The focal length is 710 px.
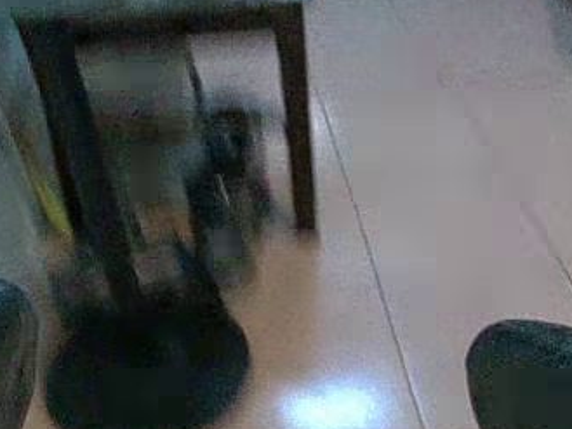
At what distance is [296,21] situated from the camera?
3.098 feet

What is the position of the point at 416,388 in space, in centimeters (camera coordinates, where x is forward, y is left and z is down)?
(93.8, -17.1, 23.0)

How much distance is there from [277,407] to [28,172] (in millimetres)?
540

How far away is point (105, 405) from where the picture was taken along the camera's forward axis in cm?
89.6

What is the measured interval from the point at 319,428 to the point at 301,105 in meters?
0.444

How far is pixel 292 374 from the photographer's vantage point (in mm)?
958

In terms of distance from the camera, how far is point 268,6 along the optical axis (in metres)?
0.926

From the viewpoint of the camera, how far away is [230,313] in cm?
104.7

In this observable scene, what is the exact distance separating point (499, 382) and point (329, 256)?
3.421 feet

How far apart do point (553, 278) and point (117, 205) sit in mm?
656

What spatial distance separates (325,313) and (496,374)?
0.951m

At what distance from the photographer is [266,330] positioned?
1.019 metres

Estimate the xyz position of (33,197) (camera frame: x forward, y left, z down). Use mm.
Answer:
(1113, 403, -28)

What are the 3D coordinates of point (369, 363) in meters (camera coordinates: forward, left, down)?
(0.969, -0.113, 0.205)

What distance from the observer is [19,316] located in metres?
0.091

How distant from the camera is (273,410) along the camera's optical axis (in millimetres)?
914

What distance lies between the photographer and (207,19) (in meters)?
0.924
